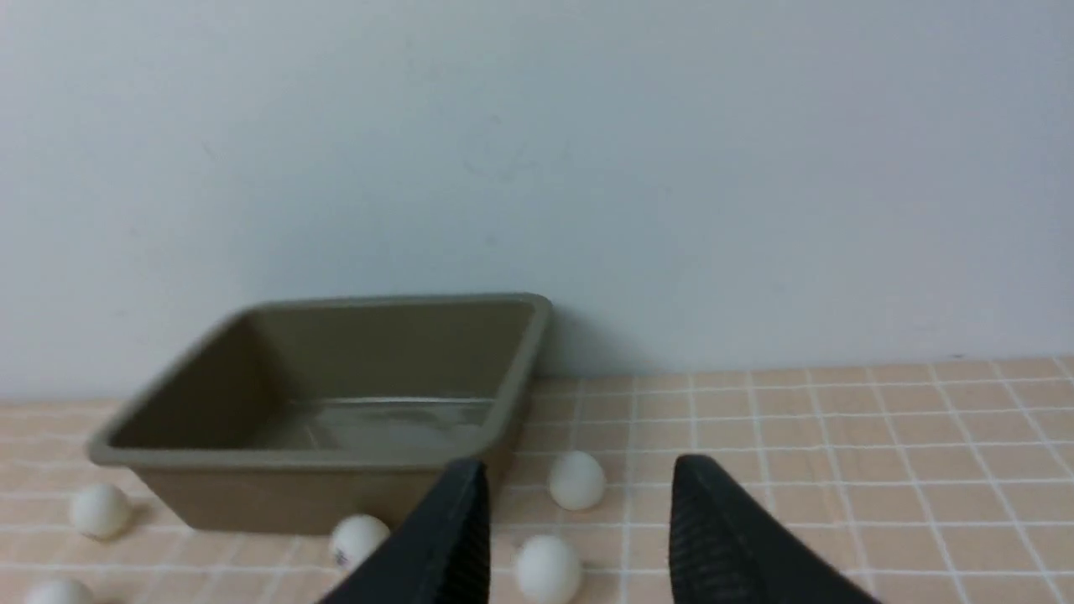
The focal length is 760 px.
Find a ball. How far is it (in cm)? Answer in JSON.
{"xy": [576, 476], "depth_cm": 52.3}
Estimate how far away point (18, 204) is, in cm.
69.6
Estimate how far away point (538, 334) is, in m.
0.589
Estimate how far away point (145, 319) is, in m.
0.742
